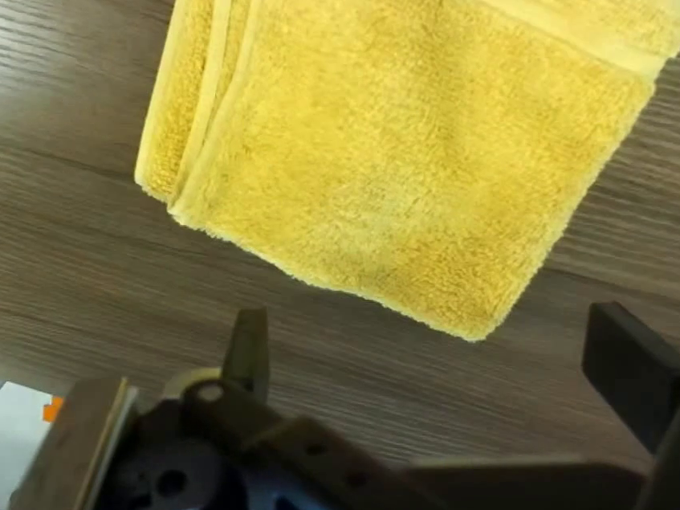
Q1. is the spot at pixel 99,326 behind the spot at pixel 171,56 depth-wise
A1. yes

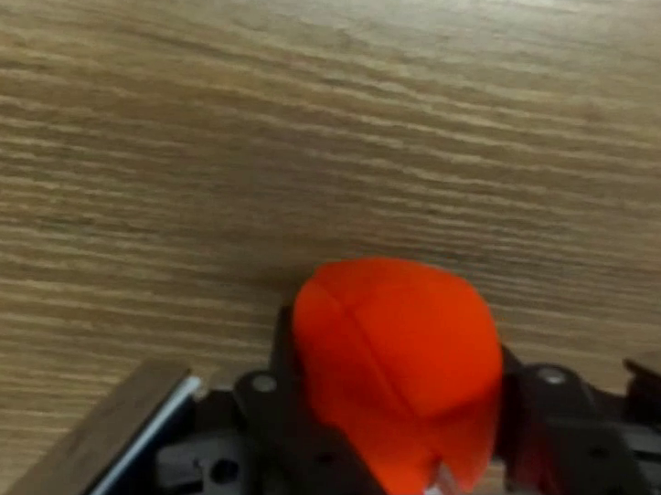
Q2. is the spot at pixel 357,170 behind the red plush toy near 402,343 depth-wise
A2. yes

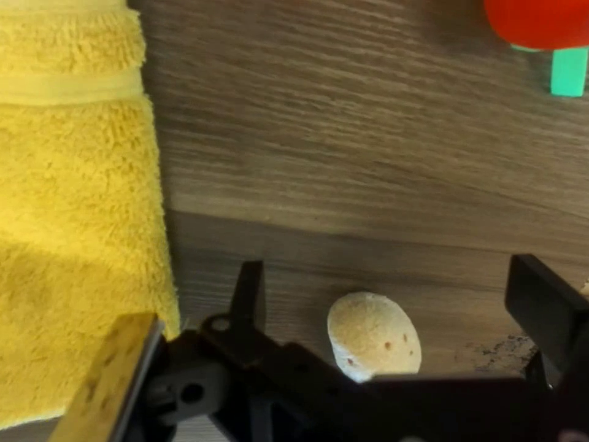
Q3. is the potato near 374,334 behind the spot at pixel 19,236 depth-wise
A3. yes

